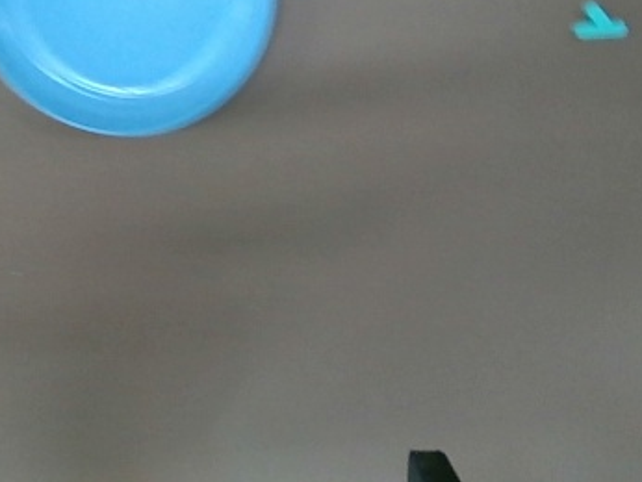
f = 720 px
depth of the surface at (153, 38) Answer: Roughly 18.3 inches.
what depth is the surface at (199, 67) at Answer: Roughly 18.6 inches.
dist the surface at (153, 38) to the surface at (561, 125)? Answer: Roughly 11.7 inches.
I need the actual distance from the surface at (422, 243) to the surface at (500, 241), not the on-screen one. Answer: Roughly 2.4 inches.
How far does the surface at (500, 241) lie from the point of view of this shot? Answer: Roughly 22.3 inches.
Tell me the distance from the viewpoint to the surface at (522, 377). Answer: Roughly 24.3 inches.
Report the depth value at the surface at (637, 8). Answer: Roughly 20.0 inches.
